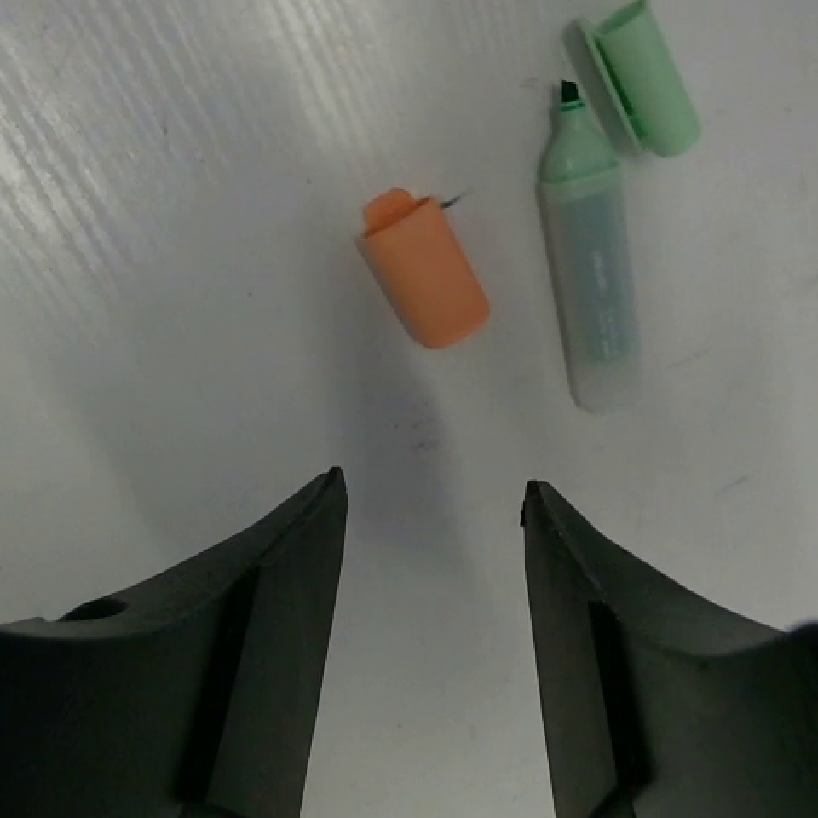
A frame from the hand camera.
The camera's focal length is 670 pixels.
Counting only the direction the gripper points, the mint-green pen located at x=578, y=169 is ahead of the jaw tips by 9.5 cm.
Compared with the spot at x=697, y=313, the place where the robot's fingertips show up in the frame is lower.
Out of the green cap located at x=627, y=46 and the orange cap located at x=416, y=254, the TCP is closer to the orange cap.
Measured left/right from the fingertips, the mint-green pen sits 3.8 cm right.
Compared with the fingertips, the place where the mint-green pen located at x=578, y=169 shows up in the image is higher.
